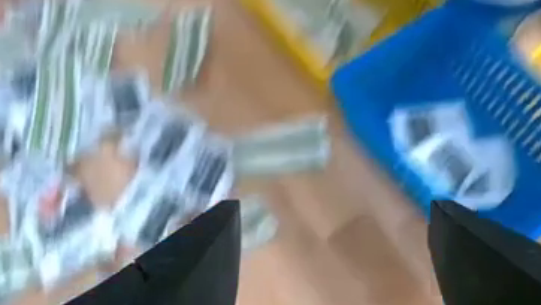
**Is pixel (369, 103) nearer the camera than pixel (461, 217), or is it the reverse?**
Pixel (461, 217)

**Is pixel (320, 32) nearer the camera than pixel (537, 111), or is it the reverse?**
Pixel (537, 111)

**Is pixel (464, 265) nearer the camera than pixel (223, 154), or is it the reverse?**
Pixel (464, 265)

**How far is pixel (97, 184) from where the picture was taken? Roughly is fine.**
35 cm

